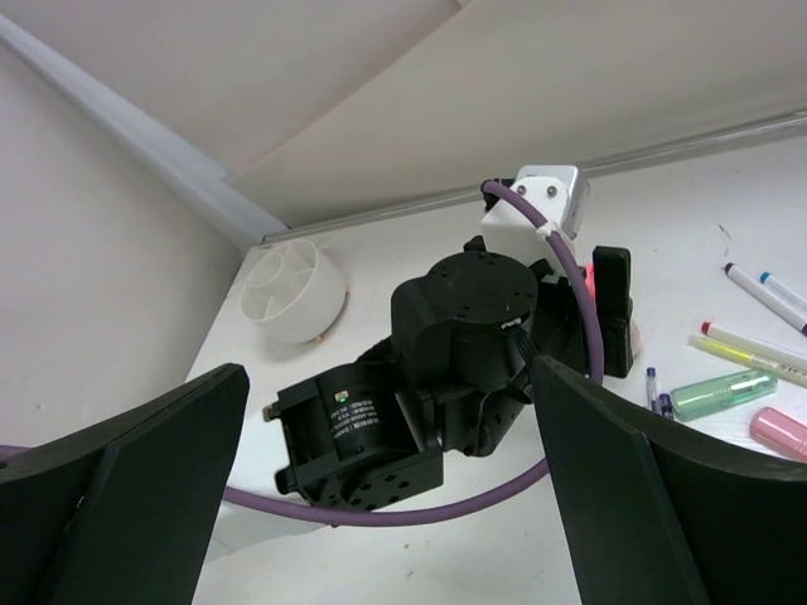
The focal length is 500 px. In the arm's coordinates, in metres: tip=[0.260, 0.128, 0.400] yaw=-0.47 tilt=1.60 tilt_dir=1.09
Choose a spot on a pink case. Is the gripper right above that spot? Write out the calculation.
Pink case: pixel (783, 434)
Going straight down, the gripper lands at: (635, 600)
Offset right in the image ~ 0.148 m
Offset up in the image ~ 0.101 m
Image right, in the arm's axes = (cos(yaw), sin(yaw)) = (cos(-0.47), sin(-0.47)) = (0.892, -0.453)
Image up, in the arm's axes = (-sin(yaw), cos(yaw)) = (0.453, 0.892)
Move = offset right * image right + offset up * image up = 0.148 * (0.892, -0.453) + 0.101 * (0.453, 0.892) = (0.178, 0.023) m
Goal = tip + move = (0.260, 0.128) + (0.178, 0.023) = (0.438, 0.151) m
Distance to move = sqrt(0.178**2 + 0.023**2) = 0.179 m
Lined up (within 0.02 m)? 0.179 >= 0.02, so no
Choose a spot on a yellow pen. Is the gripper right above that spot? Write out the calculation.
Yellow pen: pixel (710, 345)
Going straight down, the gripper lands at: (635, 600)
Offset right in the image ~ 0.130 m
Offset up in the image ~ 0.199 m
Image right, in the arm's axes = (cos(yaw), sin(yaw)) = (cos(-0.47), sin(-0.47)) = (0.892, -0.453)
Image up, in the arm's axes = (-sin(yaw), cos(yaw)) = (0.453, 0.892)
Move = offset right * image right + offset up * image up = 0.130 * (0.892, -0.453) + 0.199 * (0.453, 0.892) = (0.206, 0.119) m
Goal = tip + move = (0.260, 0.128) + (0.206, 0.119) = (0.466, 0.247) m
Distance to move = sqrt(0.206**2 + 0.119**2) = 0.238 m
Lined up (within 0.02 m)? 0.238 >= 0.02, so no
